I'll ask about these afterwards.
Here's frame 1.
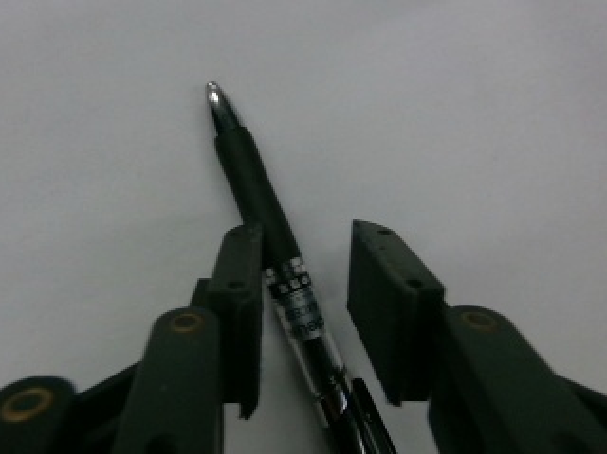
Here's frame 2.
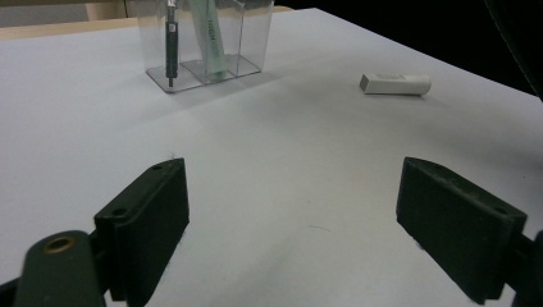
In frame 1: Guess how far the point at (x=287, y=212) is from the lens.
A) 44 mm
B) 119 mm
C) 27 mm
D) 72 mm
B
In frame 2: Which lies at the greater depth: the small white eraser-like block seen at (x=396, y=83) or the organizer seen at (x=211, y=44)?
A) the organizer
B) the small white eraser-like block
B
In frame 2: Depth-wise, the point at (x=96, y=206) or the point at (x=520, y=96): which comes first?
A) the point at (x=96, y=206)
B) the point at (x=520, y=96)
A
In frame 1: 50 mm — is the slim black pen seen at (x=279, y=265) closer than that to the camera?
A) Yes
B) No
B
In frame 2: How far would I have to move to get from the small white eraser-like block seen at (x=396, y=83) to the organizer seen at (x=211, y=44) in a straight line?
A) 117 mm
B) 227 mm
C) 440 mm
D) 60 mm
B
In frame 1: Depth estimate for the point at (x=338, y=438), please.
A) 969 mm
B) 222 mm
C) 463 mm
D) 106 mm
D
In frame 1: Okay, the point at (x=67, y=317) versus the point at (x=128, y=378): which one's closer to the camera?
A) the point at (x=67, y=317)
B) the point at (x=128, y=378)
B
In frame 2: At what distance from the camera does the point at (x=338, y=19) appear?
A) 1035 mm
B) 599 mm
B
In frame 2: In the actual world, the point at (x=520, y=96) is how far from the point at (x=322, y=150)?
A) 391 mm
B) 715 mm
A
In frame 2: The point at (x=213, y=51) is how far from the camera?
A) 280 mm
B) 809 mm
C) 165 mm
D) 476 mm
A
